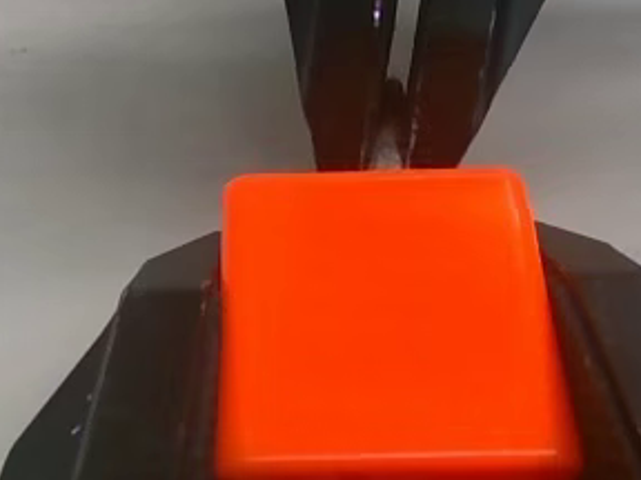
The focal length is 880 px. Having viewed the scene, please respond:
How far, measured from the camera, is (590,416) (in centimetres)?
6.8

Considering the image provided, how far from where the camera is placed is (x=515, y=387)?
7.1cm

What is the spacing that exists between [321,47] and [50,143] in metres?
0.05

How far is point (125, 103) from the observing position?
12.7cm

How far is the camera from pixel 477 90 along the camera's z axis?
0.319 feet

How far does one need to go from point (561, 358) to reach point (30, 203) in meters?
0.07

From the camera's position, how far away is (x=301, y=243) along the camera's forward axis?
3.13 inches

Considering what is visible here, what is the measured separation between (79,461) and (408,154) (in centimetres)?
5.5

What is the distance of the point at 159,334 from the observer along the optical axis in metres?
0.07

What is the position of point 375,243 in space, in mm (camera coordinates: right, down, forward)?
(5, 0, 79)

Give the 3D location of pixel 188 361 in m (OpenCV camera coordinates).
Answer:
(-0.010, 0.009, 0.069)

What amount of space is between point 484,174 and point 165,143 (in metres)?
0.05

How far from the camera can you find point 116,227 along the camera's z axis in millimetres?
113

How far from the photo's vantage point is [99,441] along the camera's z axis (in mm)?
62

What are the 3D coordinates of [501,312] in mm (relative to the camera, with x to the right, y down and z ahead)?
(15, 6, 75)

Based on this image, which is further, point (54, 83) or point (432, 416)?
point (54, 83)

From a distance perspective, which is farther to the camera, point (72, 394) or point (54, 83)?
point (54, 83)

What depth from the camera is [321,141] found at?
10.1cm

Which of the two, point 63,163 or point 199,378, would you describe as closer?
point 199,378

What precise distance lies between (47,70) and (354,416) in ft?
0.28
